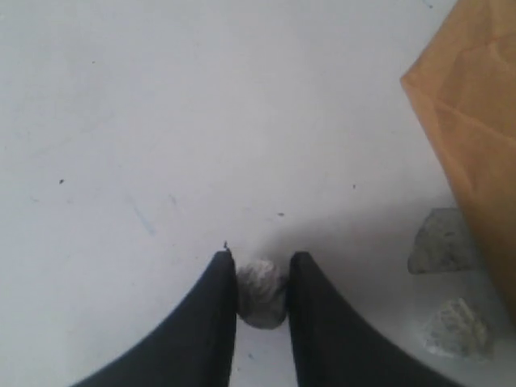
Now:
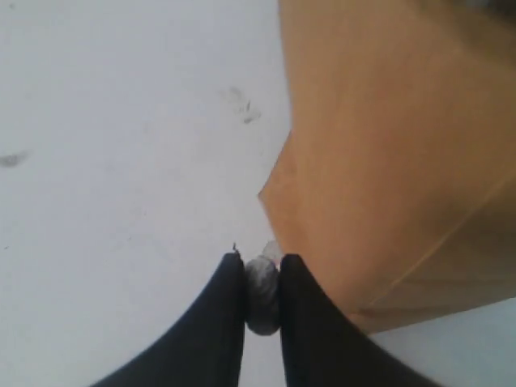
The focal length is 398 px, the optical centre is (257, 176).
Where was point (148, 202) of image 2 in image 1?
[96, 86]
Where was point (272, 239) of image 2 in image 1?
[431, 208]
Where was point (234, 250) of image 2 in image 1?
[325, 234]
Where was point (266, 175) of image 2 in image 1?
[418, 24]
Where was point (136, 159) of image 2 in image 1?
out of view
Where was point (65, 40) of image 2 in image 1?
out of view
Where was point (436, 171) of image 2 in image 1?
out of view
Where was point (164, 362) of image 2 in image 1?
on the gripper
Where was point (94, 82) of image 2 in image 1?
out of view
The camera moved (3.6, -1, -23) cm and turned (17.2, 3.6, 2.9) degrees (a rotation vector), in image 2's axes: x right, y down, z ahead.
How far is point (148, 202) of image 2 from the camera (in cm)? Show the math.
Same point in image 1: (96, 86)
Lens distortion: small
Corrected for the turn = (96, 86) rotated by (-17.2, -3.6, -2.9) degrees = (68, 215)
Disparity in x = 68 - 148 = -80 px
Pixels from centre = 68 - 257 = -189 px
Depth = (focal length * move right - pixels from centre * move ahead) / disparity = (398 * 3.6 - (-189) * (-23)) / (-80) = (1432.8 - 4347) / (-80) = -2914.2 / (-80) = 36.4 cm
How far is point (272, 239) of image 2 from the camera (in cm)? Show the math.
Same point in image 1: (431, 208)
Lens distortion: small
Corrected for the turn = (431, 208) rotated by (-17.2, -3.6, -2.9) degrees = (417, 324)
Disparity in x = 417 - 272 = 145 px
Pixels from centre = 417 - 257 = 160 px
Depth = (focal length * move right - pixels from centre * move ahead) / disparity = (398 * 3.6 - 160 * (-23)) / 145 = (1432.8 - (-3680)) / 145 = 5112.8 / 145 = 35.3 cm
